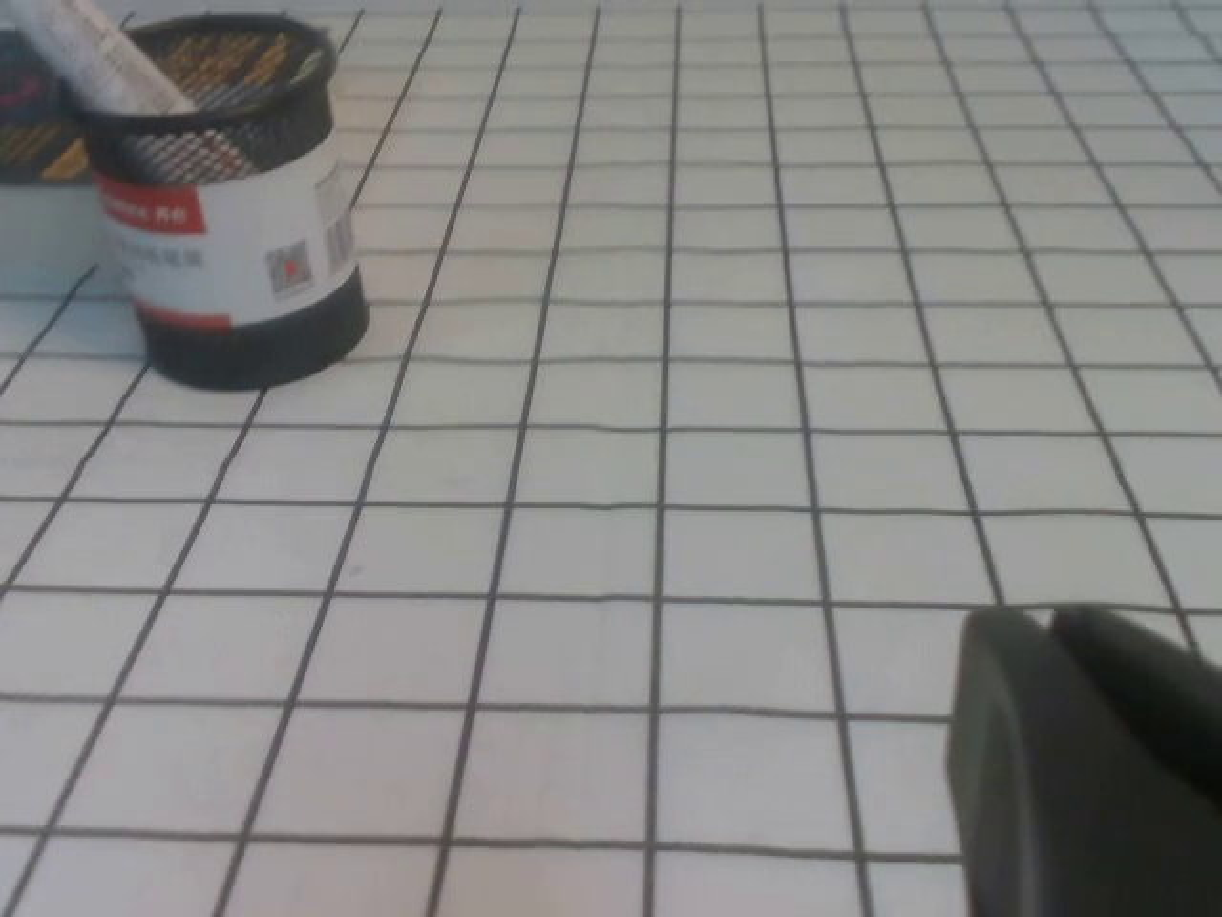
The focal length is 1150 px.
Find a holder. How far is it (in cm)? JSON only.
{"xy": [226, 191], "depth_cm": 37.3}
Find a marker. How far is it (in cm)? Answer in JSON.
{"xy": [105, 54], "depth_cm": 38.0}
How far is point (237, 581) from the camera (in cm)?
34.3
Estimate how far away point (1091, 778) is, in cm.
6.2
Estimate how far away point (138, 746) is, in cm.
29.8
